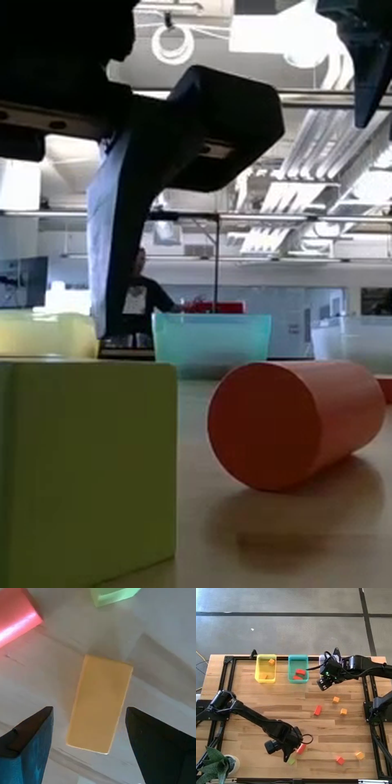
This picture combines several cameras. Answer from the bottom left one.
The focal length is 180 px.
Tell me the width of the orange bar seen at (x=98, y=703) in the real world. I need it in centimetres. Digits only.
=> 3.1
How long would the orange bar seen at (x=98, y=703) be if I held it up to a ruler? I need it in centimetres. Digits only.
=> 6.0
